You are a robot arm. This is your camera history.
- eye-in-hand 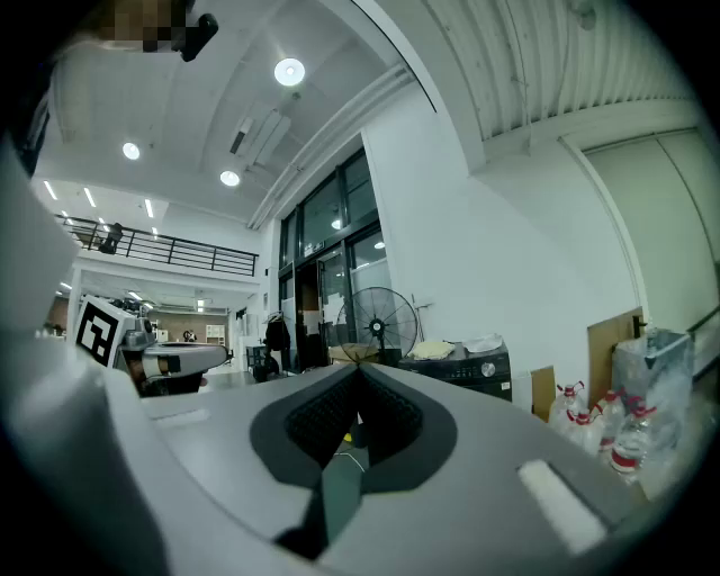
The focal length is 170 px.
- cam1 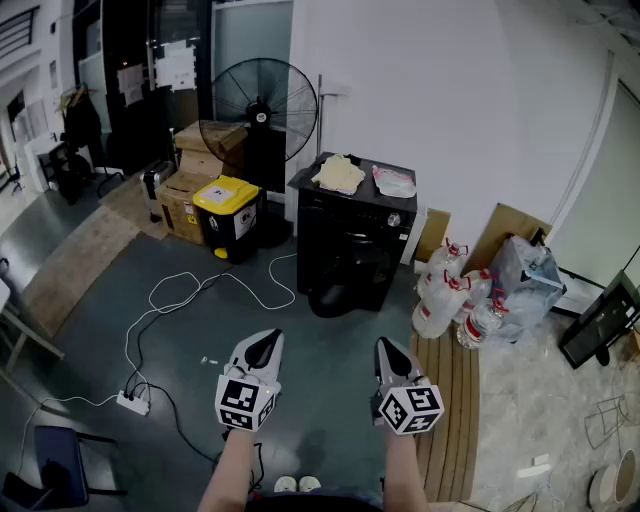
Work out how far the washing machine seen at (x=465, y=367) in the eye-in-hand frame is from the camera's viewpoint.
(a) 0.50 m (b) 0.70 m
b
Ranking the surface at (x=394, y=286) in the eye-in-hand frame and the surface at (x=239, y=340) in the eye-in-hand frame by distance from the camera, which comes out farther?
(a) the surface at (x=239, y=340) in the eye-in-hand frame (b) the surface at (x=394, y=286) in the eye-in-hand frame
a
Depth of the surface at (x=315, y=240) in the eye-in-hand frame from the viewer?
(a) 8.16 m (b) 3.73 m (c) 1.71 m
b
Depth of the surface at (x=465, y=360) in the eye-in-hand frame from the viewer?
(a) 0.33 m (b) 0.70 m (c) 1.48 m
b
